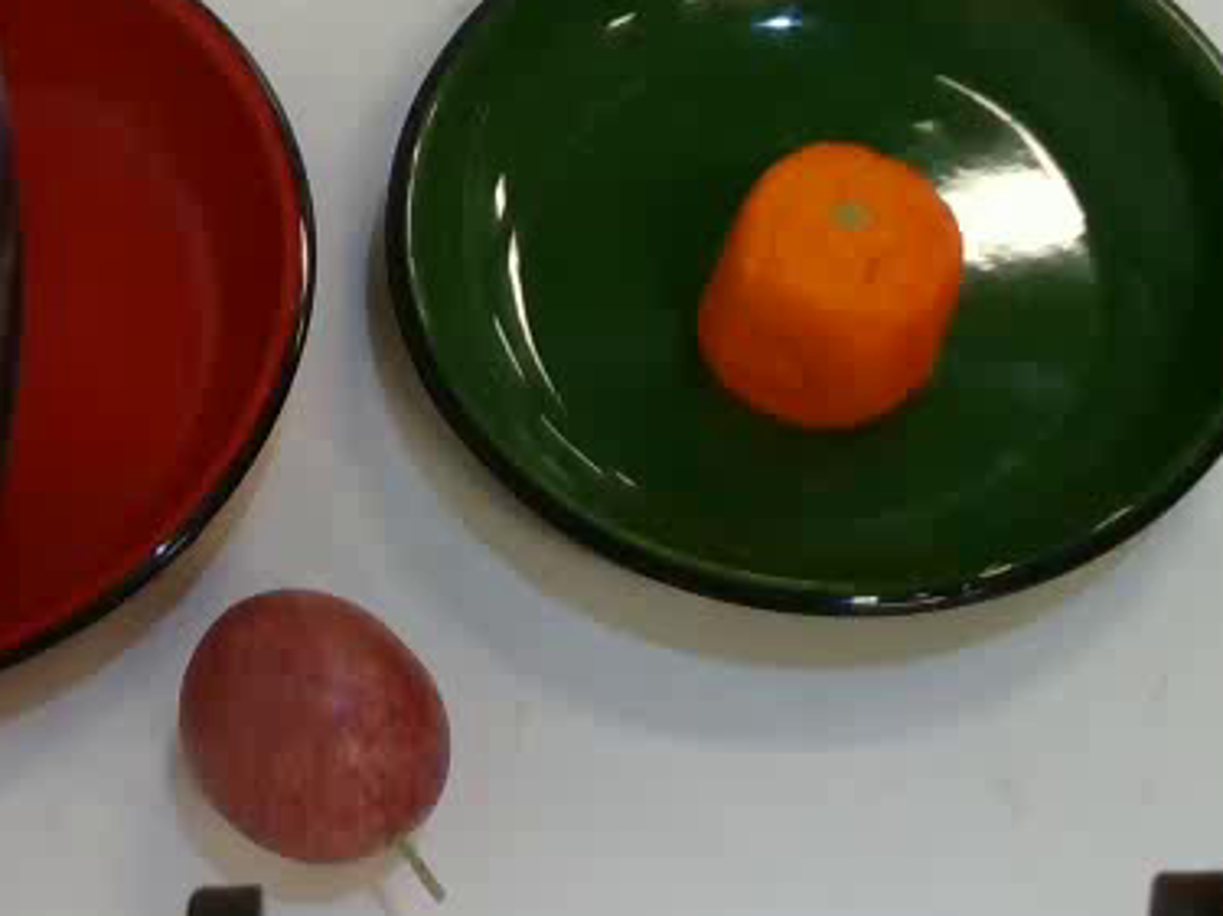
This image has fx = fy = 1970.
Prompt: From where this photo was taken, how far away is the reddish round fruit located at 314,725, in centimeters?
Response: 43.6cm

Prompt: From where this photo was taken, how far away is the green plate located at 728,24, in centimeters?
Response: 56.9cm

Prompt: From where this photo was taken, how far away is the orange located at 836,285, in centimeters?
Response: 48.1cm

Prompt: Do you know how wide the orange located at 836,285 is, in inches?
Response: 2.3in

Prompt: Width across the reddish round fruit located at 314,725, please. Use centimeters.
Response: 6.5cm

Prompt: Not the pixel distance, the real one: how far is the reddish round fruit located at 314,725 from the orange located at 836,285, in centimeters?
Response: 17.0cm

